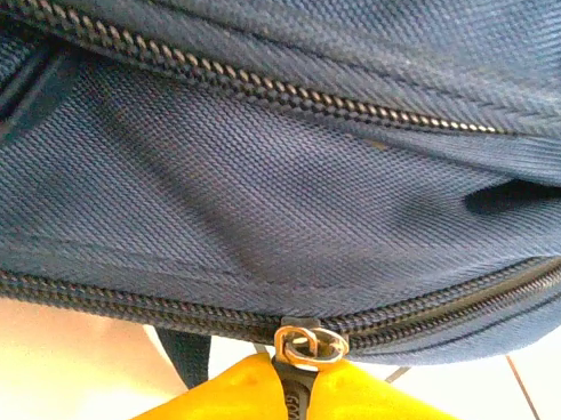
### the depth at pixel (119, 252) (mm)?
About 87 millimetres

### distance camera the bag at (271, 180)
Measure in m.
About 0.084 metres

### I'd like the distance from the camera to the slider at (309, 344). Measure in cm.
About 9.0 centimetres

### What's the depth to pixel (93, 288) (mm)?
About 90 millimetres

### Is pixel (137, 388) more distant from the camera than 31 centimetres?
No

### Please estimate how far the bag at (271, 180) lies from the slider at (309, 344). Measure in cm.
About 3.4 centimetres

